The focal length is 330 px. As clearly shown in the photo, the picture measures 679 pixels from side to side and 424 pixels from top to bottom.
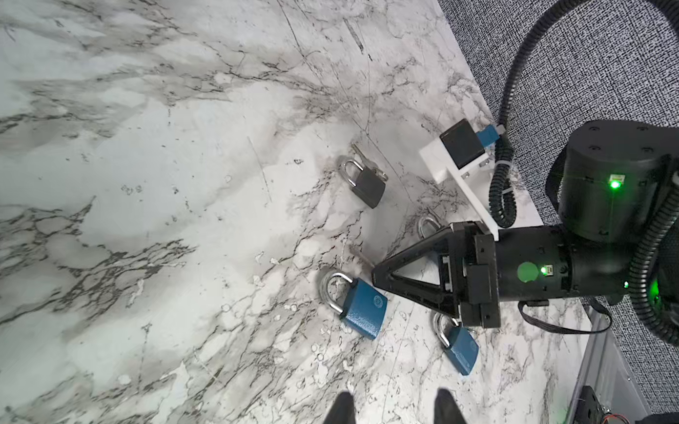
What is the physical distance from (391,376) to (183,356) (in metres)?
0.161

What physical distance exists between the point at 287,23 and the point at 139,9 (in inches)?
5.20

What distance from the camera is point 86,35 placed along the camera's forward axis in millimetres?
247

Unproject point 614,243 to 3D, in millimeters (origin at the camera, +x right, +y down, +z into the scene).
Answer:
(183, 19, 190)

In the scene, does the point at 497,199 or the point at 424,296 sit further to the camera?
the point at 424,296

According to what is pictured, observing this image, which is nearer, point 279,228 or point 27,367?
point 27,367

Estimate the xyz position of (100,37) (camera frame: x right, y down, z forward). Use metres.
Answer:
(-0.155, -0.108, 0.251)

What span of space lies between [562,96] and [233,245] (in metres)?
0.605

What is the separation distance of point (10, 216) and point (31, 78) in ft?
0.260

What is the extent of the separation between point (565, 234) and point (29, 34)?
1.202 ft

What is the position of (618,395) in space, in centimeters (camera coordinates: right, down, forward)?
(49.3, 30.5, 49.9)

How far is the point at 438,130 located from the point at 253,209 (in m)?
0.300

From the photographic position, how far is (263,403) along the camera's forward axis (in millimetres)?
222

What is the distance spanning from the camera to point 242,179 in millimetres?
270

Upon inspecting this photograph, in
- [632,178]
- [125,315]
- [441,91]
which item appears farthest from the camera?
[441,91]

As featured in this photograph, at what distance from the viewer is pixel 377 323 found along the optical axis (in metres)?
0.272

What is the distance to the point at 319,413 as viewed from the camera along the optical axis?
0.237m

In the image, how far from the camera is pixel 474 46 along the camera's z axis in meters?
0.637

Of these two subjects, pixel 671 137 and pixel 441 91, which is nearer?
pixel 671 137

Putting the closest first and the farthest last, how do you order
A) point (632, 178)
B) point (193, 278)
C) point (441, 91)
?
point (632, 178) → point (193, 278) → point (441, 91)

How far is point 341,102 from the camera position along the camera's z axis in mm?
363

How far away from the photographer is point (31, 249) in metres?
0.195

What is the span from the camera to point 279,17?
35.3 centimetres
